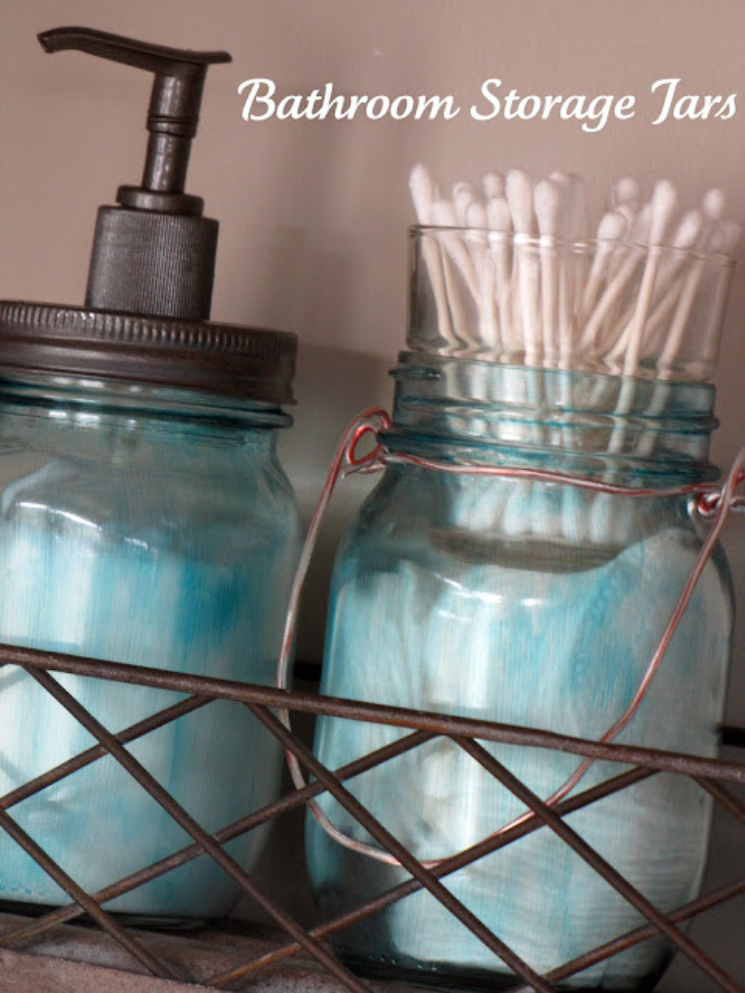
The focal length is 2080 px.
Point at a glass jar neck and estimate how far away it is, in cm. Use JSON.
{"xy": [553, 421], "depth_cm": 43.3}
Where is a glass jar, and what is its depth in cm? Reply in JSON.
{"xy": [525, 663], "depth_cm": 42.5}
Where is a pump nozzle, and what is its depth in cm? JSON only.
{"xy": [160, 205], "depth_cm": 46.4}
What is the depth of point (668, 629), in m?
0.422
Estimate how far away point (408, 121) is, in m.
0.512
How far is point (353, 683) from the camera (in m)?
0.446
